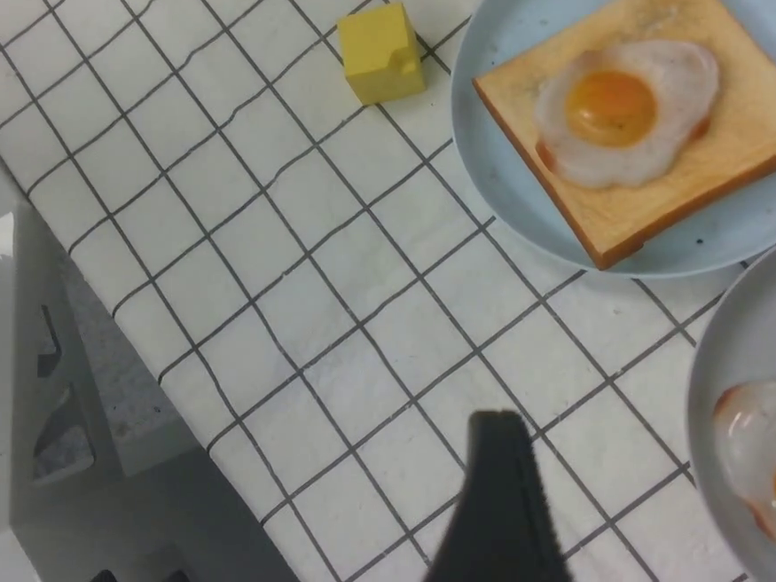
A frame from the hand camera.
Input: the fried egg @ (623, 106) broader than 3.5 cm
Return a boolean.
Output: True
